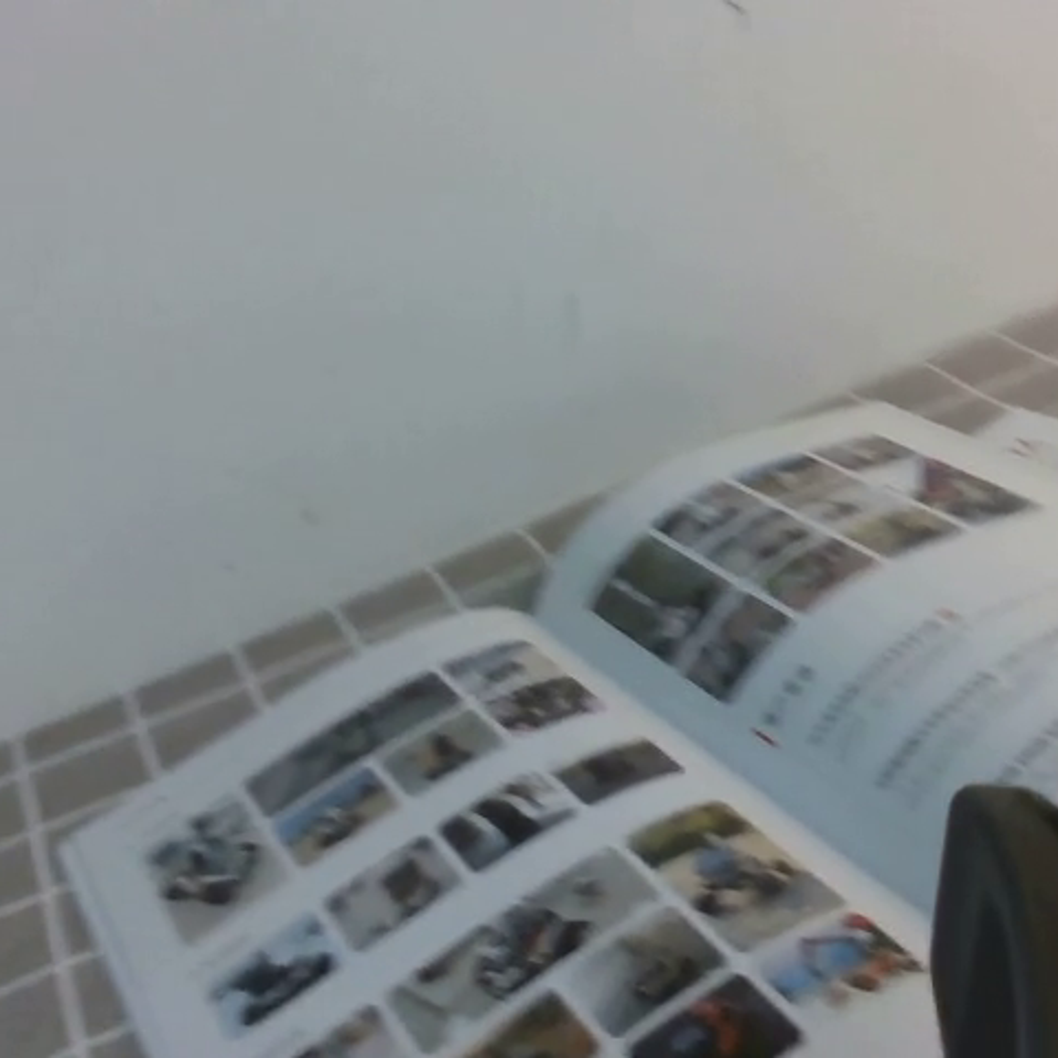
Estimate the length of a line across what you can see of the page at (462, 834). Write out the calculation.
True size ~ 26.6 cm
Edge pixels: (80, 834), (807, 834)
Size in pixels = 807 - 80 = 727 px
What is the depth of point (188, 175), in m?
0.489
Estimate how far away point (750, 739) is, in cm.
46.7
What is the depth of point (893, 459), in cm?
58.0
